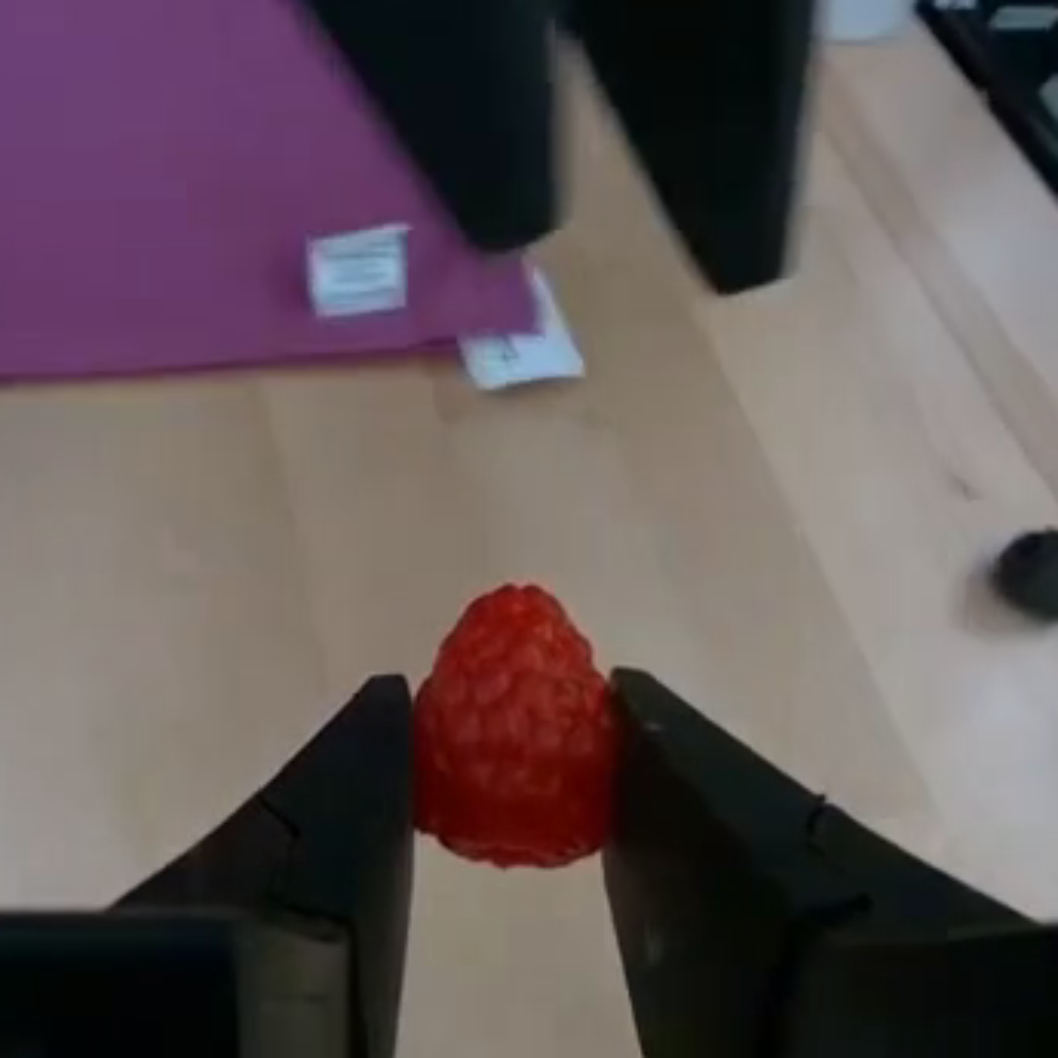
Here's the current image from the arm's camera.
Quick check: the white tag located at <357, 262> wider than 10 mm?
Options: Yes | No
Yes
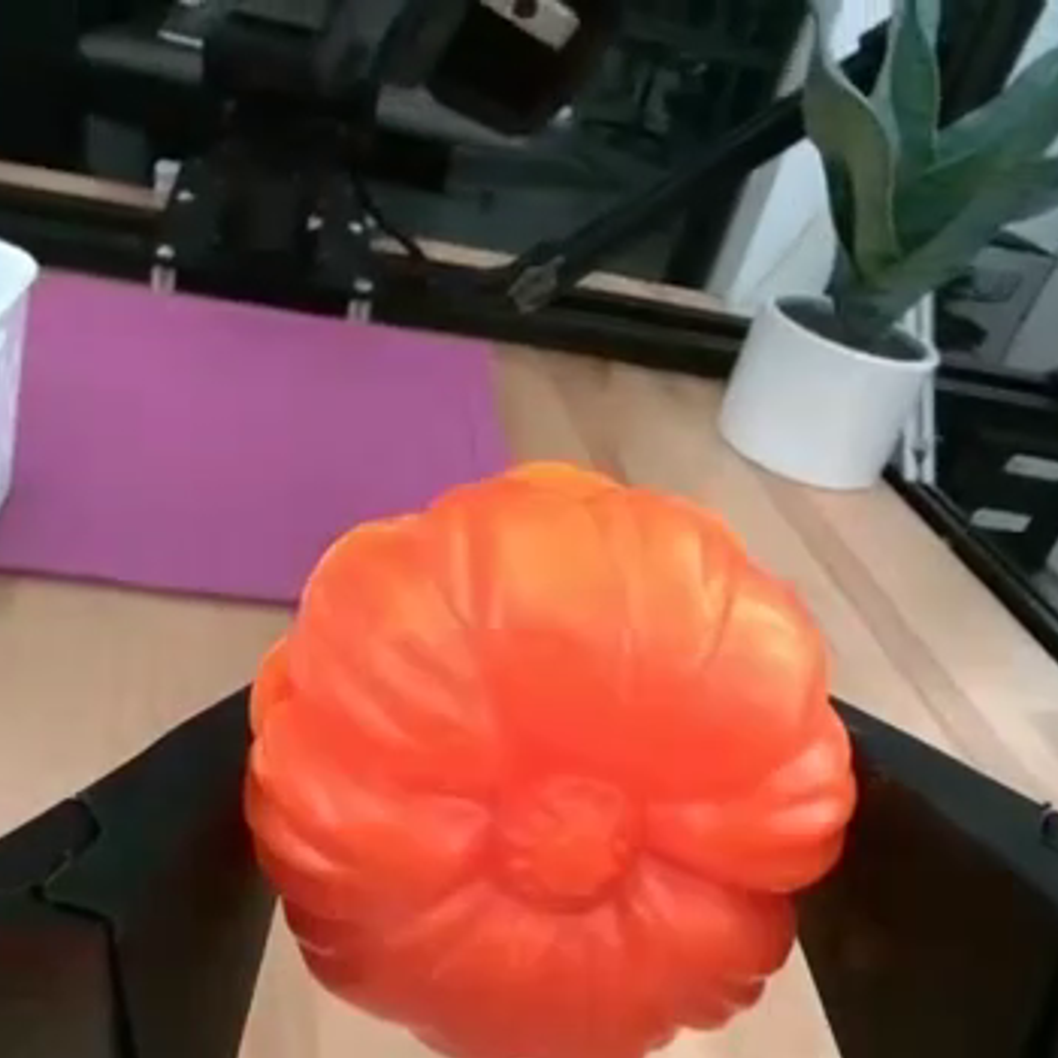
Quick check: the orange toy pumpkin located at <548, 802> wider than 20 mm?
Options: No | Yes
Yes
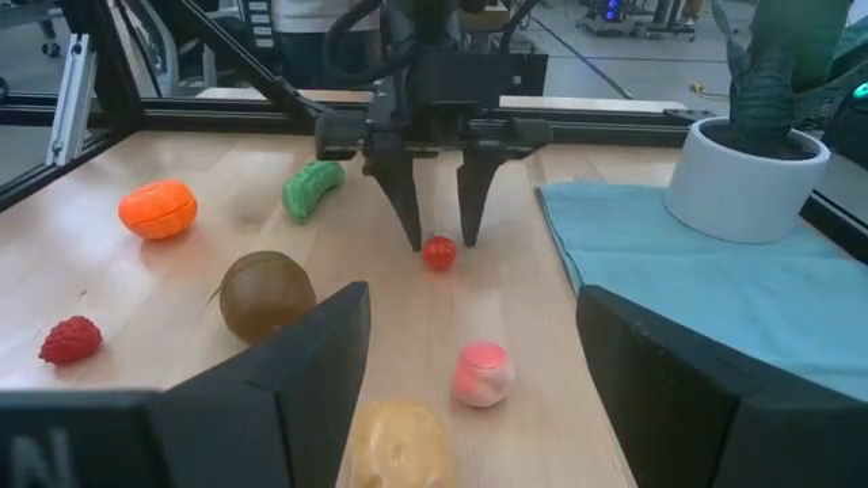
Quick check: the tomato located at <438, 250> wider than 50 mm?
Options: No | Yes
No
